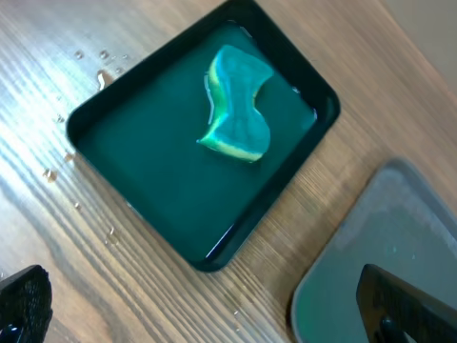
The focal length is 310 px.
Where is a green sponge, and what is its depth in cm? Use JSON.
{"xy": [236, 136], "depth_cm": 31.5}
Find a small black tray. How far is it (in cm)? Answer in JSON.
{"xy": [134, 129], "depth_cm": 30.8}
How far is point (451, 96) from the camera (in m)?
0.528
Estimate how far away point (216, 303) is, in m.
0.304
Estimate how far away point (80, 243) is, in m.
0.272
